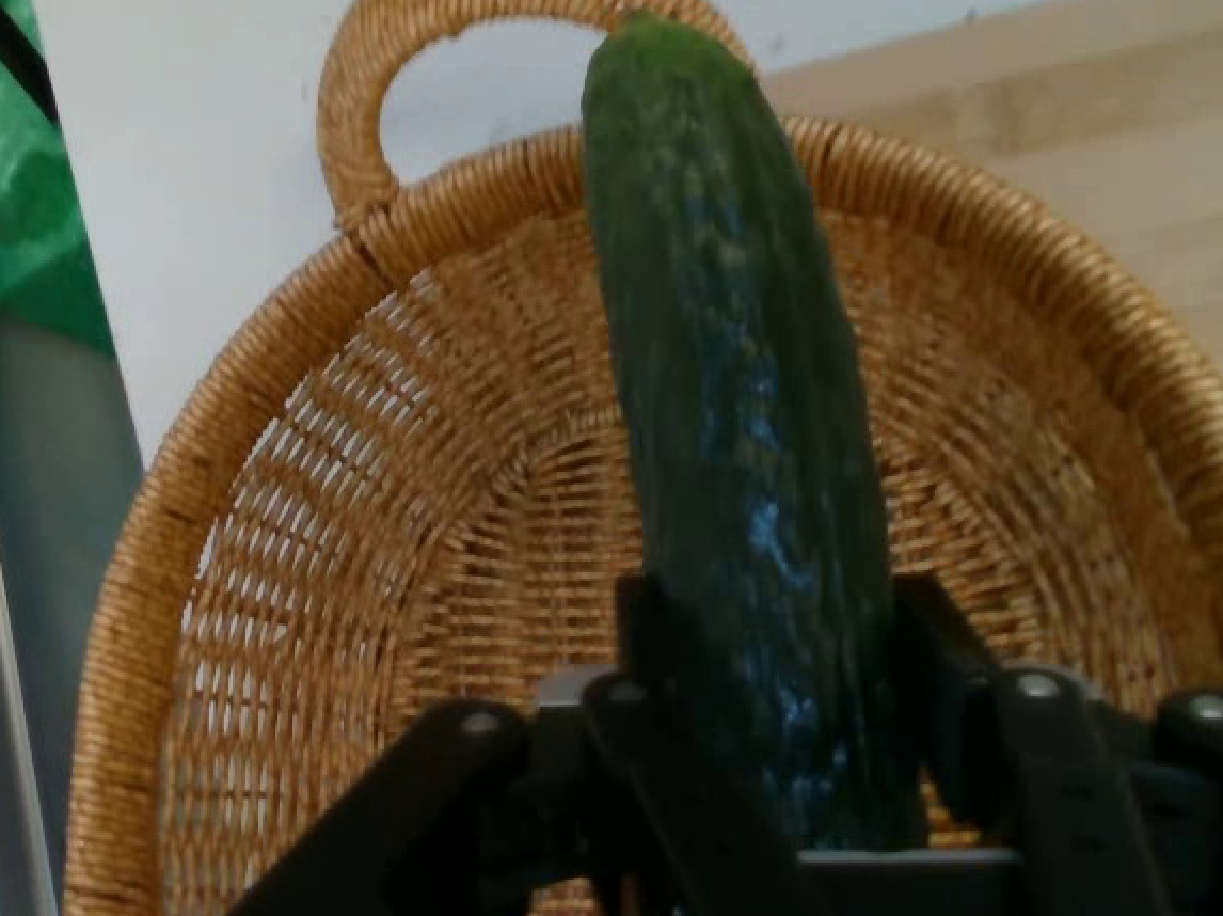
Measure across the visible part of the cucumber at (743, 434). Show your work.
Physical size: about 3.1 cm
Edges: (631, 453), (865, 415)
Size in the image = sqrt((865 - 631)^2 + (453 - 415)^2) = 237 px
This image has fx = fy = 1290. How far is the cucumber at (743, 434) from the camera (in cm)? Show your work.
Distance from the camera = focal length * physical size / size in the image = 1290 * 3.1 / 237 = 16.9 cm
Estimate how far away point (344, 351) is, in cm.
34.2
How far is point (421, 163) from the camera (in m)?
0.43
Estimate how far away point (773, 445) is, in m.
0.16
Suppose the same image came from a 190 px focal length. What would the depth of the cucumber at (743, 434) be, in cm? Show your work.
Distance from the camera = focal length * physical size / size in the image = 190 * 3.1 / 237 = 2.5 cm
